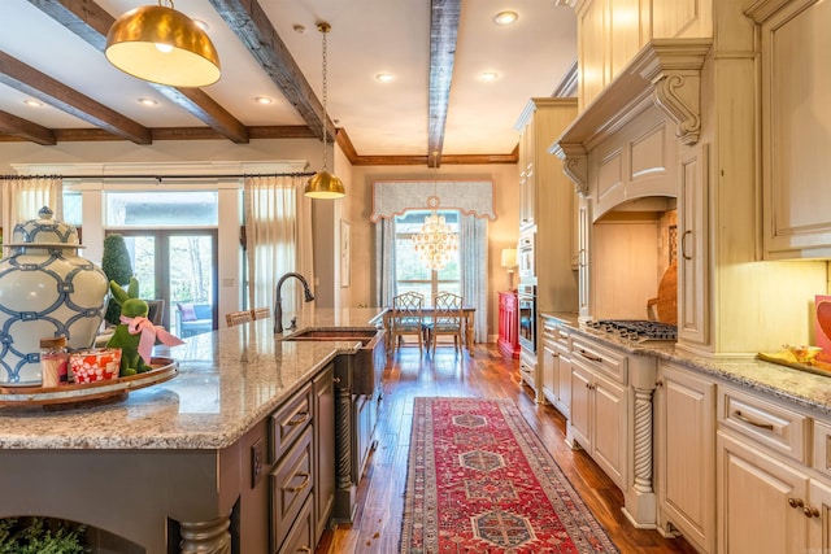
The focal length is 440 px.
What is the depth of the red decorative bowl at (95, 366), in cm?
108.6
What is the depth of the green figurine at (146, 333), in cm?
118.8
